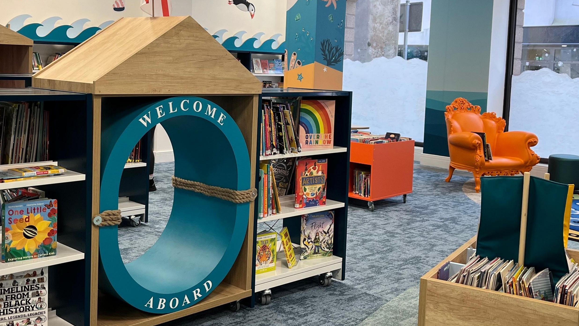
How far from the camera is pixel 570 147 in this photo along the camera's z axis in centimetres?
927

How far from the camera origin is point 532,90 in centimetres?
967

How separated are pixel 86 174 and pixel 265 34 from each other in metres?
8.26

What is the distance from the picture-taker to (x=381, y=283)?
176 inches

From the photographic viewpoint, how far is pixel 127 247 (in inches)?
198

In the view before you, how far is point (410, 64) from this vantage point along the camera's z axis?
11317 mm

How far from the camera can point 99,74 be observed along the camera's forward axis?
2.96 meters

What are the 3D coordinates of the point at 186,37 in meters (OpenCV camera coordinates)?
(-0.51, -0.62, 3.26)

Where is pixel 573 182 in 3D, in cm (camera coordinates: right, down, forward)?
(339, 23, 800)

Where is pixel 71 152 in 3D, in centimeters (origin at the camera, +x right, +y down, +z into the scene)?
(-101, -5, 306)

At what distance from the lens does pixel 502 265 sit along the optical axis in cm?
330

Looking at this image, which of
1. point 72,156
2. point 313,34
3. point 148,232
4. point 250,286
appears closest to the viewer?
point 72,156

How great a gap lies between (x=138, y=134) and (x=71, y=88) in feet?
1.21

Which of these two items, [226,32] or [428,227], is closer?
[428,227]

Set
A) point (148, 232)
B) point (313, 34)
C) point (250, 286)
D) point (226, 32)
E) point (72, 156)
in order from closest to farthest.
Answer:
point (72, 156) → point (250, 286) → point (148, 232) → point (313, 34) → point (226, 32)

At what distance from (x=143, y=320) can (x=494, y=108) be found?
762cm

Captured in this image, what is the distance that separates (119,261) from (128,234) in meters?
2.36

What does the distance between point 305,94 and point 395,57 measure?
7812mm

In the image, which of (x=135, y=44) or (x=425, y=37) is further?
(x=425, y=37)

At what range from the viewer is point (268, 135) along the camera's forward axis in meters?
3.90

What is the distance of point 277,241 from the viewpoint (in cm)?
440

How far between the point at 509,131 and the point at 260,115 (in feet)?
19.4

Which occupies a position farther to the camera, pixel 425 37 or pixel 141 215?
pixel 425 37
